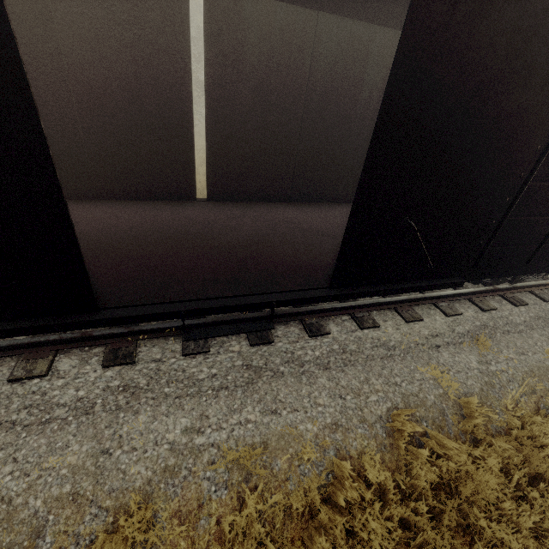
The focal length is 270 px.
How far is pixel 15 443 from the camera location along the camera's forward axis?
305 centimetres

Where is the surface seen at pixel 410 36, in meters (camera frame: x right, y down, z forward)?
(1.14, -2.00, 2.31)

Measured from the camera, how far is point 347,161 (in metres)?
6.40

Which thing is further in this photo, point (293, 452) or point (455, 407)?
point (455, 407)

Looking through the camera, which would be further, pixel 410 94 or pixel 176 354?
pixel 176 354

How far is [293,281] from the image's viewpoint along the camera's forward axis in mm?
3812

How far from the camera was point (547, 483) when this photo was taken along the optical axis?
11.9ft

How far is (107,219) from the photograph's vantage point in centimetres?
470

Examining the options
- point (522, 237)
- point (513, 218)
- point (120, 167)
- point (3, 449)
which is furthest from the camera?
point (120, 167)

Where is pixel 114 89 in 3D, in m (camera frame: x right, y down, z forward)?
(-2.63, -3.04, 4.52)

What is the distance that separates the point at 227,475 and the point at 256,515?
1.59 feet

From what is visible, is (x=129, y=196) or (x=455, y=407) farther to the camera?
(x=129, y=196)

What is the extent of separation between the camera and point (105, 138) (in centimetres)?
485

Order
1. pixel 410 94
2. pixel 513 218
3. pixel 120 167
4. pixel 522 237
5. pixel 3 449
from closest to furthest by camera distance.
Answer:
1. pixel 410 94
2. pixel 3 449
3. pixel 513 218
4. pixel 522 237
5. pixel 120 167

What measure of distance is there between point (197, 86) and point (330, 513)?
77.7ft

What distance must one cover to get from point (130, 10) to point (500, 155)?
5.51m

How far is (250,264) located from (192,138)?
298 cm

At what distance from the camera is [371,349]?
4.75 meters

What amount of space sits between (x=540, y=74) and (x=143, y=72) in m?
5.33

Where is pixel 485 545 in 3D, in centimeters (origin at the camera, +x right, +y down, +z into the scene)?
(239, 305, 310)

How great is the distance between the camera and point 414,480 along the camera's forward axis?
350 cm

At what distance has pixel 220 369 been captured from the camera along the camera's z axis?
13.2ft

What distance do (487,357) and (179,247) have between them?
5.77m
